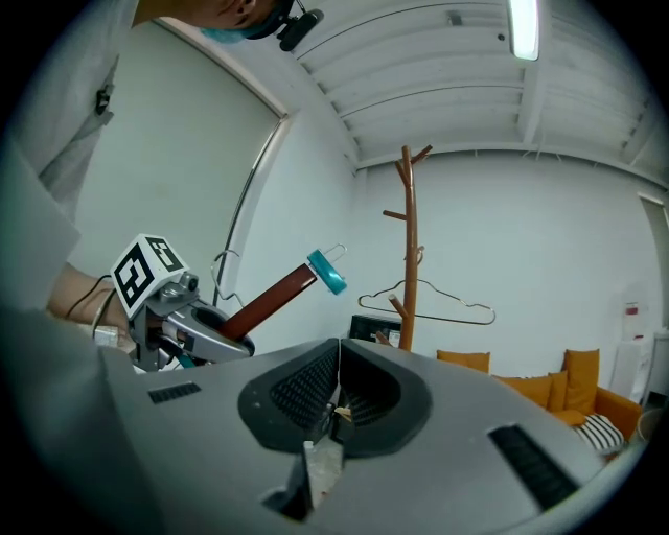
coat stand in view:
true
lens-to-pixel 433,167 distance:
142.0 cm
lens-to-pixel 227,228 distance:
87.6 cm
